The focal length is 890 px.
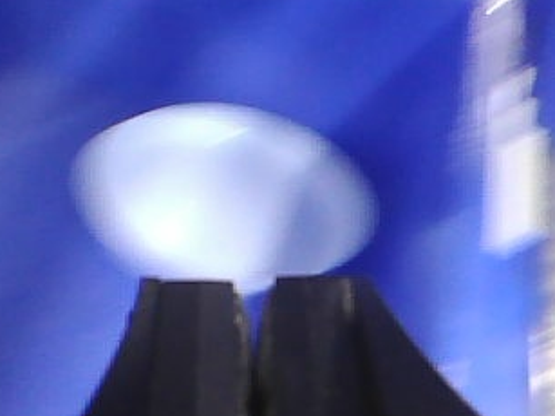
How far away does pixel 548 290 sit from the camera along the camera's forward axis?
65.5cm

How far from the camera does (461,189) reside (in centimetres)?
43.2

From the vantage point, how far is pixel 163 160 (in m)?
0.559

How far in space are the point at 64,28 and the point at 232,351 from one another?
57.9cm

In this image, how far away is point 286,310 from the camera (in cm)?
10.9

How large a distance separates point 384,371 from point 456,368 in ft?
0.710

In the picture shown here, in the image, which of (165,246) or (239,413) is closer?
(239,413)

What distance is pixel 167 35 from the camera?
63.1 centimetres

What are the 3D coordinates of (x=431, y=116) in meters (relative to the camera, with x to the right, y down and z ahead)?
(0.099, -0.059, 0.576)

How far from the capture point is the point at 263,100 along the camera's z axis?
25.24 inches

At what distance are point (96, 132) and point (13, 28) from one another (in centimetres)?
10.7

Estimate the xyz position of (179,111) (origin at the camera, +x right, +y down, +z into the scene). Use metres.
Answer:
(-0.072, -0.071, 0.648)

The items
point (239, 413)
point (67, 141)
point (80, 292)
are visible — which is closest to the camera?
point (239, 413)

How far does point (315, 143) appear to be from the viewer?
0.640m

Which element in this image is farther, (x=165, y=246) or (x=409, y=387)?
(x=165, y=246)

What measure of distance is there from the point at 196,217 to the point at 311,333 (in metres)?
0.437

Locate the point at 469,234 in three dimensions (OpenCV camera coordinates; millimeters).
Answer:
(79, 10, 378)

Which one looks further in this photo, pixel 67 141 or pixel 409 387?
pixel 67 141

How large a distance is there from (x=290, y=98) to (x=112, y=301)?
22.1 centimetres

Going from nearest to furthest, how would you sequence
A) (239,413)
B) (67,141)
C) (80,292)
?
1. (239,413)
2. (80,292)
3. (67,141)

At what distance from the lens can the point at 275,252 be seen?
1.758 feet

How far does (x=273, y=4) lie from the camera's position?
0.607 metres
